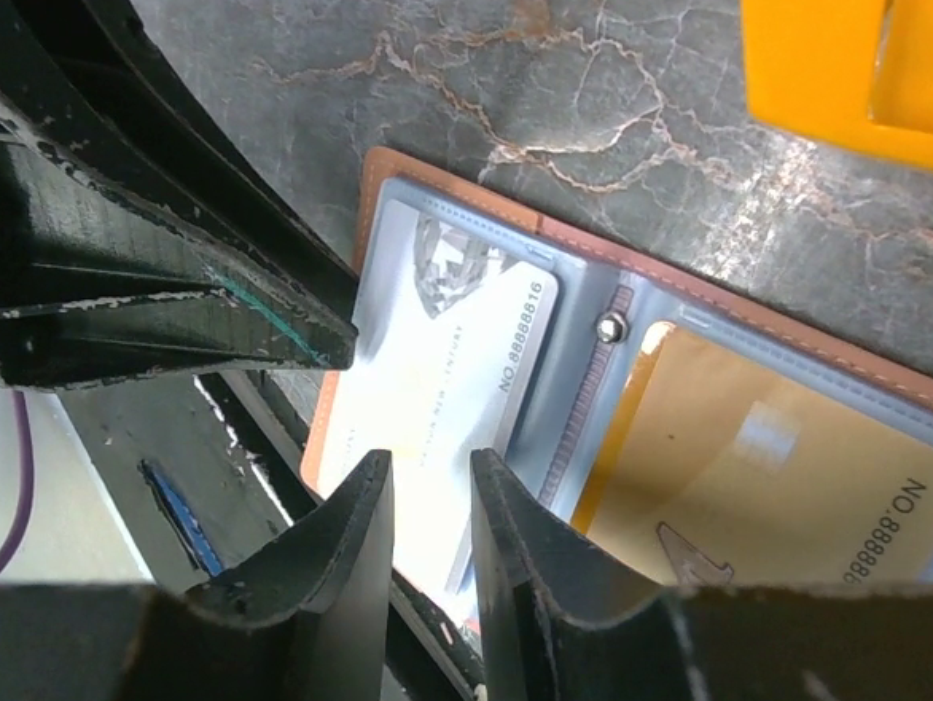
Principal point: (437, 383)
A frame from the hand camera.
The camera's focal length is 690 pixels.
[request] Suppose the fingertips of the gripper sit at the origin. Along the camera axes, x right, y down, z forward, where is the gold card, in cm?
[reply] (5.8, 0.2, -2.7)
